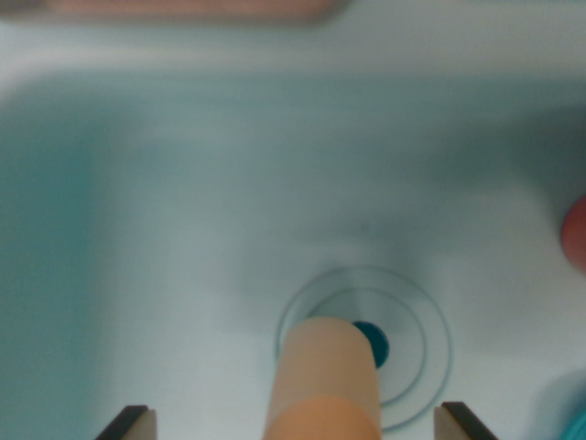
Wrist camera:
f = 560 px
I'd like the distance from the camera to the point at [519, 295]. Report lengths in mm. 186 mm.
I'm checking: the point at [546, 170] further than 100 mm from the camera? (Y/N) Y.
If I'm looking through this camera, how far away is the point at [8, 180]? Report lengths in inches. 5.8 in.
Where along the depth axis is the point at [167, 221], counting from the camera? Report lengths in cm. 19.4 cm.
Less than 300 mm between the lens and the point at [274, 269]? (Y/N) Y.
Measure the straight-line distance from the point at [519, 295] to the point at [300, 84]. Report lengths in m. 0.106 m.
